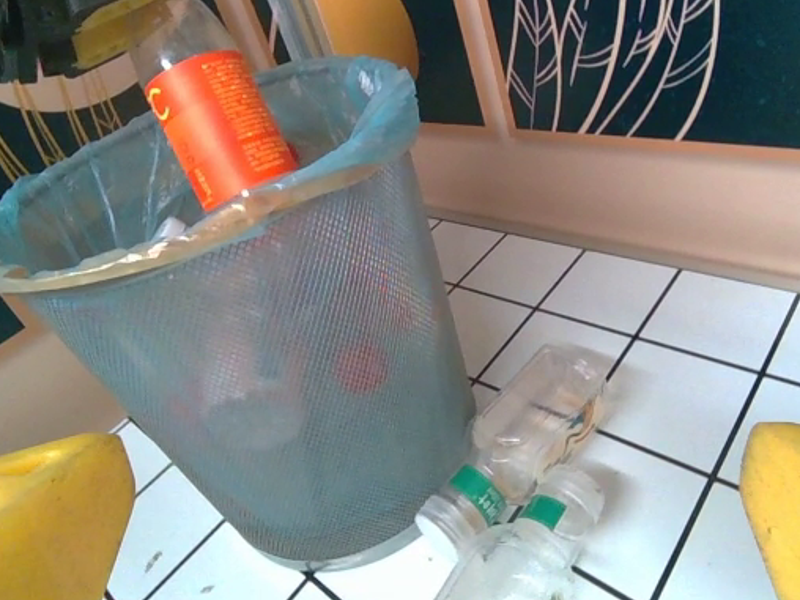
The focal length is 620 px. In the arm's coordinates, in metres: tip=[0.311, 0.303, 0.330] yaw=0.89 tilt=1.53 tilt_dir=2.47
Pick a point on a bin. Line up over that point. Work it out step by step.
Bin: pixel (279, 370)
Where the gripper would land: below the picture
Error right in the picture ~ -0.112 m
Error up in the picture ~ 0.184 m
Picture right, in the arm's axes = (cos(yaw), sin(yaw)) = (cos(0.89), sin(0.89)) = (0.629, 0.777)
Picture up, in the arm's axes = (-sin(yaw), cos(yaw)) = (-0.777, 0.629)
Move = error right * picture right + error up * picture up = -0.112 * (0.629, 0.777) + 0.184 * (-0.777, 0.629) = (-0.213, 0.029) m
Goal = tip + move = (0.311, 0.303) + (-0.213, 0.029) = (0.098, 0.332) m
Length of the move = sqrt((-0.213)**2 + 0.029**2) = 0.215 m
Lined up before moving (within 0.02 m)? 0.215 >= 0.02, so no
